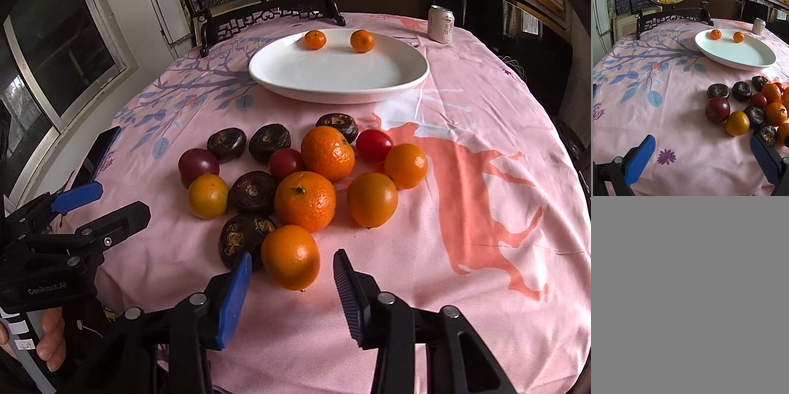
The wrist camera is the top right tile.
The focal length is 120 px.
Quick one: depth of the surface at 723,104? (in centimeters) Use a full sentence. The surface at 723,104 lies at roughly 16.8 cm from the camera.
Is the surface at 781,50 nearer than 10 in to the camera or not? No.
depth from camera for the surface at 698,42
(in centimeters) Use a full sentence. The camera is separated from the surface at 698,42 by 31.9 cm.
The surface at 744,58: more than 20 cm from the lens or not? Yes.
